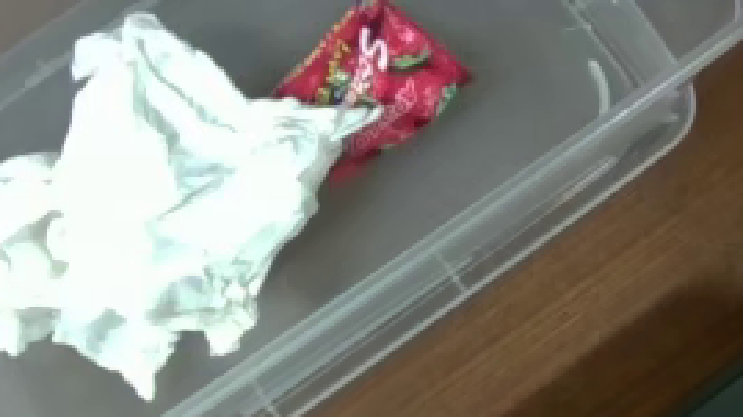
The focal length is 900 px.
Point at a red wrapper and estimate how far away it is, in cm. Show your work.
Pixel: (382, 64)
Opposite edges: (318, 47), (411, 134)
Span in the image = sqrt((411 - 318)^2 + (134 - 47)^2) = 127 px
True span ≈ 4.8 cm
Distance from the camera = focal length * true span / span in the image = 900 * 4.8 / 127 = 34.0 cm
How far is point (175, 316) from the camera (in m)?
0.305
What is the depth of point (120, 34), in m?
0.325
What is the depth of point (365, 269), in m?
0.344
